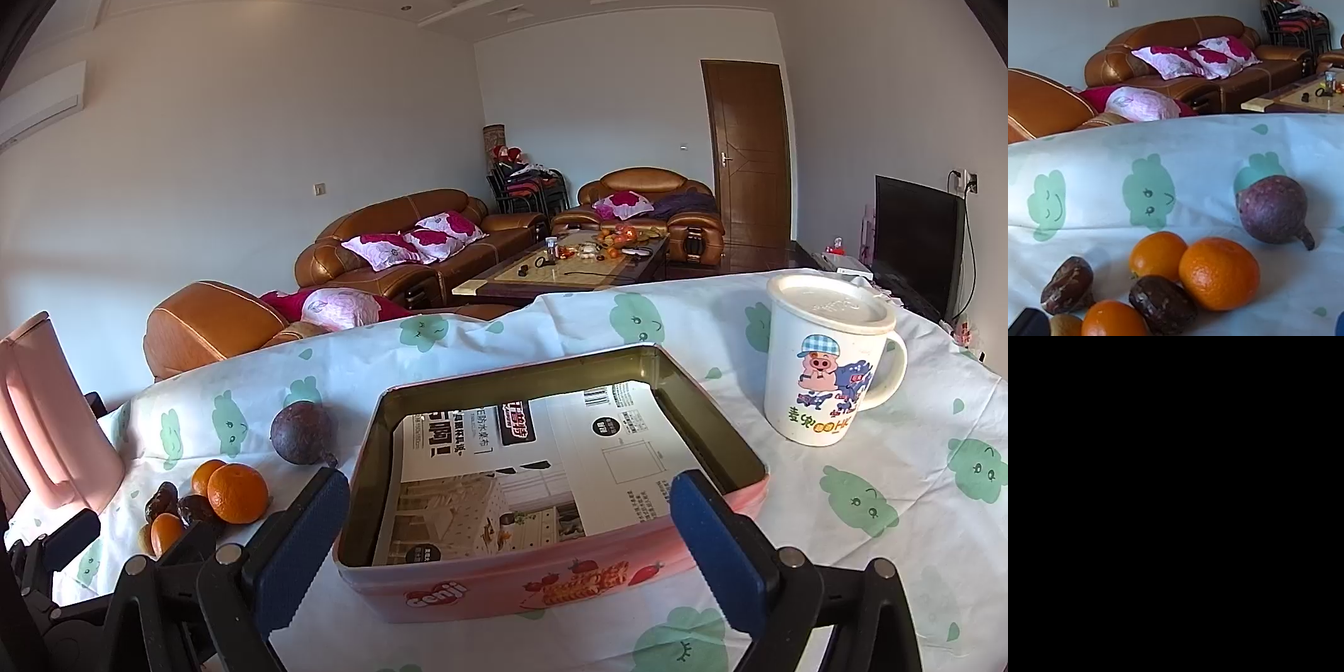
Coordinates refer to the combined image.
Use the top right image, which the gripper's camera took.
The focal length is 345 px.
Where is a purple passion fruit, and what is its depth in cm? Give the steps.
Location: (1273, 209)
Endpoints: (1267, 176), (1278, 244)
Span in pixels = sqrt((1278 - 1267)**2 + (244 - 176)**2) = 69 px
Physical span ~ 4.8 cm
Depth = focal length * physical span / span in pixels = 345 * 4.8 / 69 = 24.0 cm
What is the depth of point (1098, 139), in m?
0.302
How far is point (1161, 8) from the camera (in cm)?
277.0
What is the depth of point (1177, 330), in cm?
17.9
